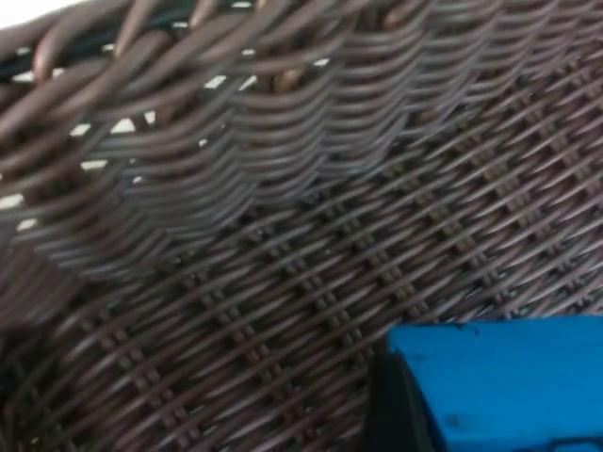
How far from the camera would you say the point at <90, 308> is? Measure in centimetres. 13 centimetres
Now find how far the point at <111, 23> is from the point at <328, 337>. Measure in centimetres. 9 centimetres
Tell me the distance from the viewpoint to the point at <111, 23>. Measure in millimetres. 87 millimetres
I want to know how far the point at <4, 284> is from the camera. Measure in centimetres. 11 centimetres
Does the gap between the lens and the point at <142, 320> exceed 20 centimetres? No
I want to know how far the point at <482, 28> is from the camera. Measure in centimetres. 14 centimetres
